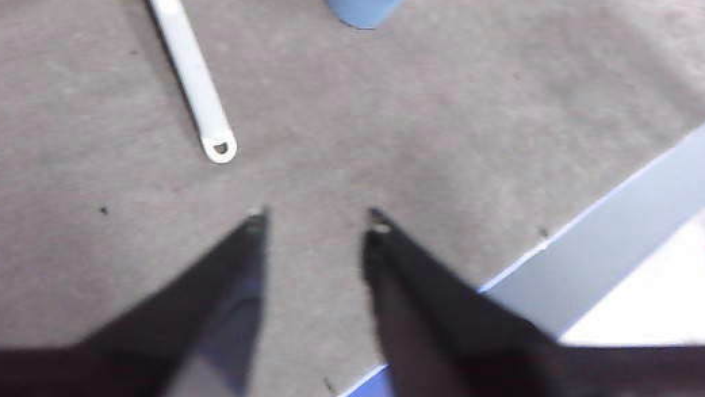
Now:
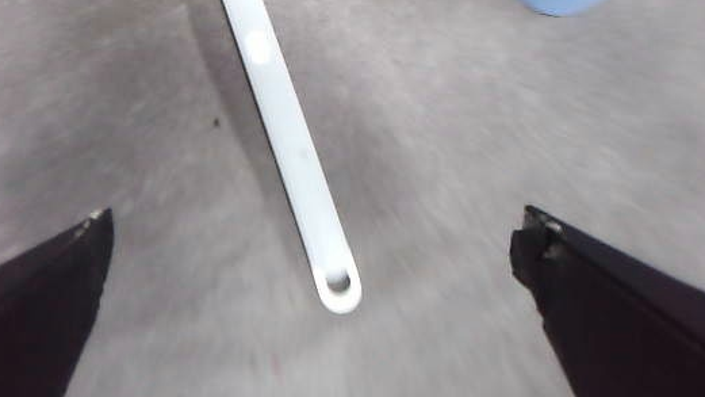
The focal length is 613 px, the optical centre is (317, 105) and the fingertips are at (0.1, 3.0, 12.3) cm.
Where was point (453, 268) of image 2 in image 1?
[295, 151]
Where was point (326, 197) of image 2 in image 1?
[213, 94]
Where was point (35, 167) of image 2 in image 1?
[1, 58]
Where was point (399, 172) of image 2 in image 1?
[260, 96]
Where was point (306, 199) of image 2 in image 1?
[199, 95]
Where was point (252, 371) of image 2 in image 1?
[159, 193]
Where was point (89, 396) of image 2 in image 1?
[39, 194]
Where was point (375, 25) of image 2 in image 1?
[243, 14]
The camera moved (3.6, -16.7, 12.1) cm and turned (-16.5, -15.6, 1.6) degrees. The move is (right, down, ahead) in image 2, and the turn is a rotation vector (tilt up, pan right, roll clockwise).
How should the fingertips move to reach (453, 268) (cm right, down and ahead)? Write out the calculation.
Match in image 1: (295, 151)
Lens distortion: small
With the camera's turn undone = (295, 151) rotated by (16.5, 15.6, -1.6) degrees = (466, -32)
Disparity in y = -32 − 268 = -300 px
Pixels from centre = -32 − 105 = -137 px
Depth = (focal length × move down − pixels from centre × move ahead) ÷ disparity = (613 × (-16.7) − (-137) × 12.1) ÷ (-300) = (-10237.1 − (-1657.7)) ÷ (-300) = -8579.4 ÷ (-300) = 28.6 cm
Right of the camera = (x − centre x) × depth ÷ focal length = (453 − 317) × 28.6 ÷ 613 = 6.3 cm
Down from the camera = (y − centre y) × depth ÷ focal length = (268 − 105) × 28.6 ÷ 613 = 7.6 cm
Offset = (right, down, depth) − fingertips = (6.3, 7.6, 28.6) − (0.1, 3.0, 12.3) = (6.2, 4.6, 16.3) cm
Between the fingers? no
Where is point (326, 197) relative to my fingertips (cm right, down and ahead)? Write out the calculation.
Match in image 1: (213, 94)
Lens distortion: small
With the camera's turn undone = (213, 94) rotated by (16.5, 15.6, -1.6) degrees = (378, -88)
Disparity in y = -88 − 197 = -285 px
Pixels from centre = -88 − 105 = -193 px
Depth = (focal length × move down − pixels from centre × move ahead) ÷ disparity = (613 × (-16.7) − (-193) × 12.1) ÷ (-285) = (-10237.1 − (-2335.3)) ÷ (-285) = -7901.8 ÷ (-285) = 27.7 cm
Right of the camera = (x − centre x) × depth ÷ focal length = (326 − 317) × 27.7 ÷ 613 = 0.4 cm
Down from the camera = (y − centre y) × depth ÷ focal length = (197 − 105) × 27.7 ÷ 613 = 4.2 cm
Offset = (right, down, depth) − fingertips = (0.4, 4.2, 27.7) − (0.1, 3.0, 12.3) = (0.3, 1.2, 15.4) cm
Between the fingers? no
